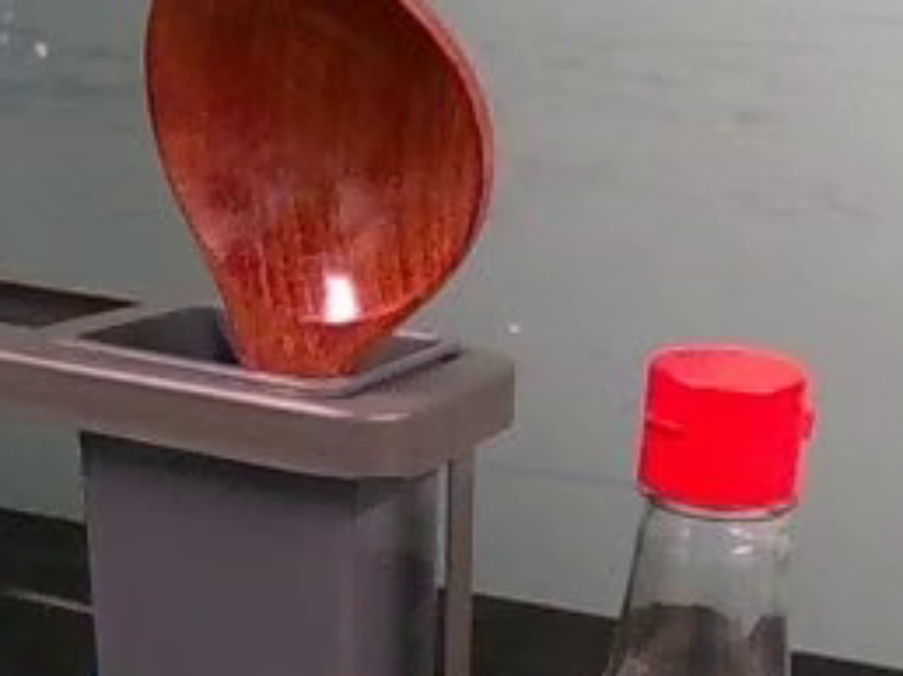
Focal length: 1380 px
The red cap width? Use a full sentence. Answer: The width of the red cap is 1.1 in.
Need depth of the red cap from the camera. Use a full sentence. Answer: The camera sees the red cap at a depth of 8.8 in.
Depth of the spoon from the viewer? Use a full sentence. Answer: The depth of the spoon is 8.8 in.
